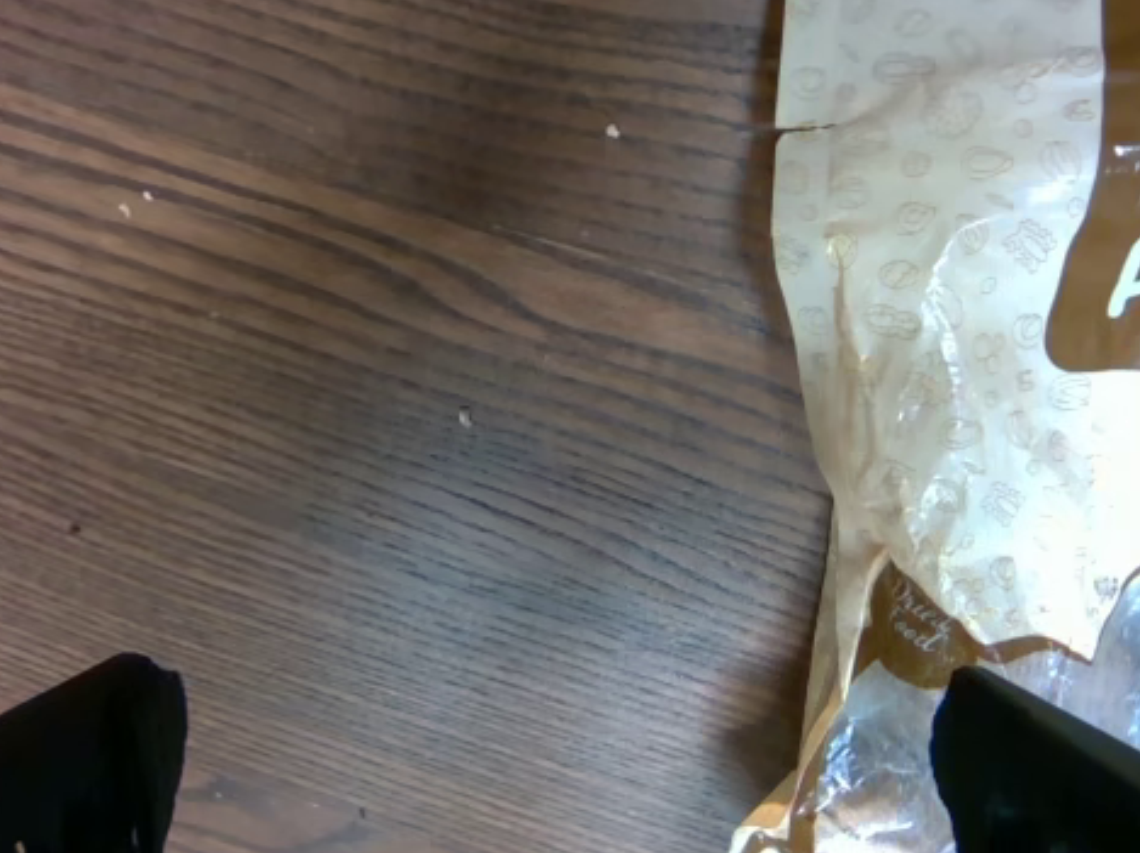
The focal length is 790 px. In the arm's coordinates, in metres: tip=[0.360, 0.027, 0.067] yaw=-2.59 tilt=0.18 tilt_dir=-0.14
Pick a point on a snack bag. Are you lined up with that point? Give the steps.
Snack bag: at (1051, 200)
Where the gripper would land: (593, 469)
Gap right in the image ≈ 0.066 m
Gap up in the image ≈ 0.057 m
Image right, in the arm's axes = (cos(yaw), sin(yaw)) = (cos(-2.59), sin(-2.59)) = (-0.852, -0.524)
Image up, in the arm's axes = (-sin(yaw), cos(yaw)) = (0.524, -0.852)
Move = gap right × image right + gap up × image up = 0.066 × (-0.852, -0.524) + 0.057 × (0.524, -0.852) = (-0.026, -0.083) m
New position = tip + move = (0.360, 0.027) + (-0.026, -0.083) = (0.334, -0.056) m
Length of the move = √((-0.026)² + (-0.083)²) = 0.087 m
Lined up (within 0.02 m)? 0.087 ≥ 0.02, so no
